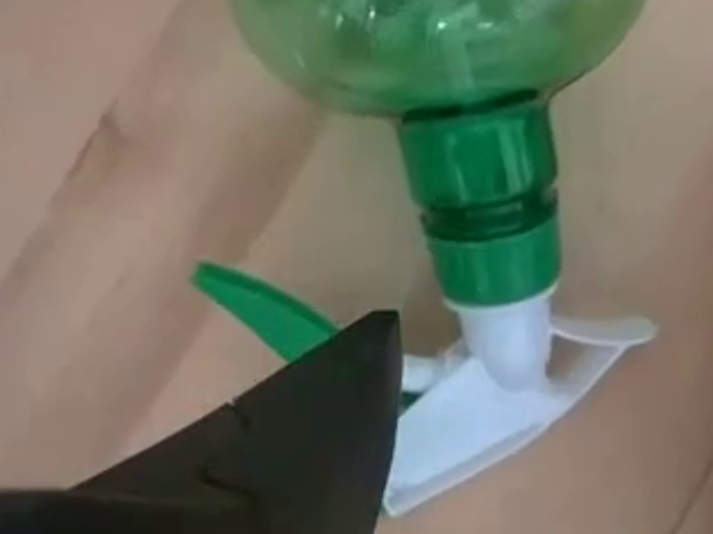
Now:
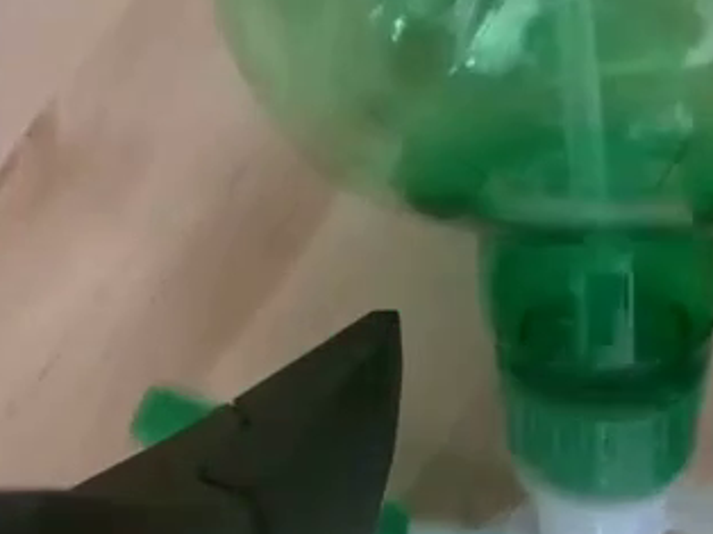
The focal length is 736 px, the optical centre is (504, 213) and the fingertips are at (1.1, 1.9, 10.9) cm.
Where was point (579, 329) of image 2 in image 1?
[465, 181]
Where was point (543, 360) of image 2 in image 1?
[445, 209]
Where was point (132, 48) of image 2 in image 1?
[167, 58]
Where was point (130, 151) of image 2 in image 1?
[169, 126]
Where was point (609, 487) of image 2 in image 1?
[502, 296]
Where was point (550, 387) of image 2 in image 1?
[450, 230]
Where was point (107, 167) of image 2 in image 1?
[154, 140]
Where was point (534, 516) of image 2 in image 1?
[461, 331]
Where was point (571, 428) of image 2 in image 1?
[467, 254]
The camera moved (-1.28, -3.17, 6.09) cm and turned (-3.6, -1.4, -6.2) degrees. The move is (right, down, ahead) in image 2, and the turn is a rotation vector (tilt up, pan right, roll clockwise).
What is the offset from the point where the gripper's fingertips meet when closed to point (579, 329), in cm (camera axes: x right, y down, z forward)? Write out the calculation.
Match in image 1: (465, 181)
Lens distortion: small
Corrected for the turn = (465, 181) rotated by (3.6, 1.4, 6.2) degrees = (489, 132)
Disparity in y = 132 - 329 = -197 px
Pixels from centre = 132 - 213 = -81 px
Depth = (focal length * move down - pixels from centre * move ahead) / disparity = (736 * (-3.17) - (-81) * 6.09) / (-197) = (-2333.12 - (-493.29)) / (-197) = -1839.83 / (-197) = 9.3 cm
Right of the camera = (x - centre x) * depth / focal length = (579 - 504) * 9.3 / 736 = 0.9 cm
Down from the camera = (y - centre y) * depth / focal length = (329 - 213) * 9.3 / 736 = 1.5 cm
Offset = (right, down, depth) - fingertips = (0.9, 1.5, 9.3) - (1.1, 1.9, 10.9) = (-0.2, -0.4, -1.6) cm
Would the fingertips close on that exact spot? yes
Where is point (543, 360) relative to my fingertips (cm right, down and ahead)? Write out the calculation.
Match in image 1: (445, 209)
Lens distortion: small
Corrected for the turn = (445, 209) rotated by (3.6, 1.4, 6.2) degrees = (466, 157)
Disparity in y = 157 - 360 = -203 px
Pixels from centre = 157 - 213 = -56 px
Depth = (focal length * move down - pixels from centre * move ahead) / disparity = (736 * (-3.17) - (-56) * 6.09) / (-203) = (-2333.12 - (-341.04)) / (-203) = -1992.08 / (-203) = 9.8 cm
Right of the camera = (x - centre x) * depth / focal length = (543 - 504) * 9.8 / 736 = 0.5 cm
Down from the camera = (y - centre y) * depth / focal length = (360 - 213) * 9.8 / 736 = 2.0 cm
Offset = (right, down, depth) - fingertips = (0.5, 2.0, 9.8) - (1.1, 1.9, 10.9) = (-0.6, 0.1, -1.1) cm
Would the fingertips close on that exact spot? yes
